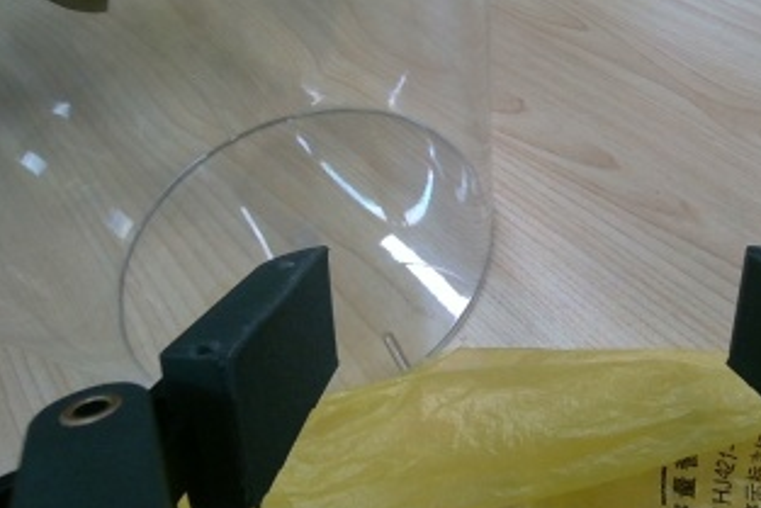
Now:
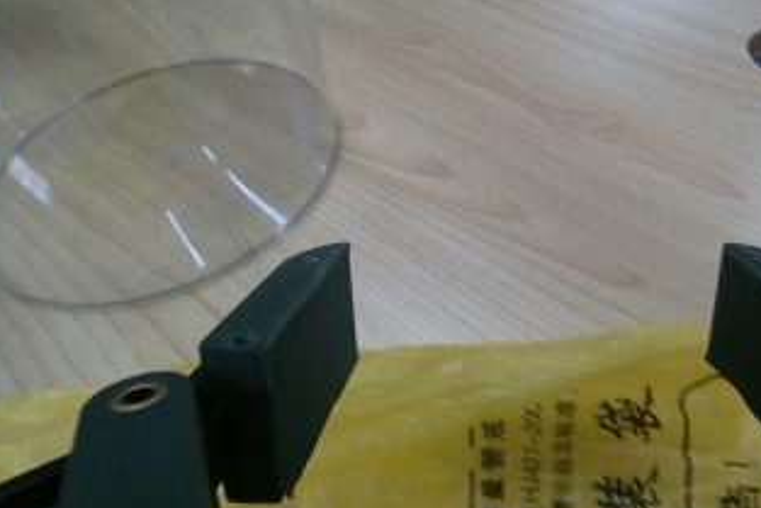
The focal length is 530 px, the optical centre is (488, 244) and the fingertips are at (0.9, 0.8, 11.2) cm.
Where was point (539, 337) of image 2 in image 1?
[718, 342]
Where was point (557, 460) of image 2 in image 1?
[752, 467]
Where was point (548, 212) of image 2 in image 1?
[719, 213]
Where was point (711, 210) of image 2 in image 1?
out of view
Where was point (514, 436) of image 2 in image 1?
[712, 442]
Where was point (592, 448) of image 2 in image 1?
out of view
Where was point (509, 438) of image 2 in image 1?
[707, 443]
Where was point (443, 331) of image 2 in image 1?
[621, 327]
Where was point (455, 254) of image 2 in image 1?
[628, 249]
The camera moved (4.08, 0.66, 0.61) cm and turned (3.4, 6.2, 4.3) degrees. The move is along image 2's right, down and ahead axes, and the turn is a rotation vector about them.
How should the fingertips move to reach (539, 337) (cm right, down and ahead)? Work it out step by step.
Same point in image 1: (718, 342)
Lens distortion: small
Without the rotation = (718, 342) rotated by (-3.4, -6.2, -4.3) degrees = (662, 355)
Parallax in x = 662 - 539 = 123 px
Pixels from centre = 662 - 488 = 174 px
Depth = (focal length * move right - pixels from centre * move ahead) / parallax = (530 * 4.08 - 174 * 0.61) / 123 = (2162.4 - 106.14) / 123 = 2056.26 / 123 = 16.7 cm
Right of the camera = (x - centre x) * depth / focal length = (539 - 488) * 16.7 / 530 = 1.6 cm
Down from the camera = (y - centre y) * depth / focal length = (337 - 244) * 16.7 / 530 = 2.9 cm
From the fingertips = (right, down, depth) - fingertips = (1.6, 2.9, 16.7) - (0.9, 0.8, 11.2) = (0.7, 2.1, 5.5) cm
Would closing now pinch that exact spot? no
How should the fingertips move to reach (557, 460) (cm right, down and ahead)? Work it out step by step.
Same point in image 1: (752, 467)
Lens distortion: small
Without the rotation = (752, 467) rotated by (-3.4, -6.2, -4.3) degrees = (706, 475)
Parallax in x = 706 - 557 = 149 px
Pixels from centre = 706 - 488 = 218 px
Depth = (focal length * move right - pixels from centre * move ahead) / parallax = (530 * 4.08 - 218 * 0.61) / 149 = (2162.4 - 132.98) / 149 = 2029.42 / 149 = 13.6 cm
Right of the camera = (x - centre x) * depth / focal length = (557 - 488) * 13.6 / 530 = 1.8 cm
Down from the camera = (y - centre y) * depth / focal length = (460 - 244) * 13.6 / 530 = 5.5 cm
From the fingertips = (right, down, depth) - fingertips = (1.8, 5.5, 13.6) - (0.9, 0.8, 11.2) = (0.9, 4.7, 2.4) cm
Would closing now pinch that exact spot? no
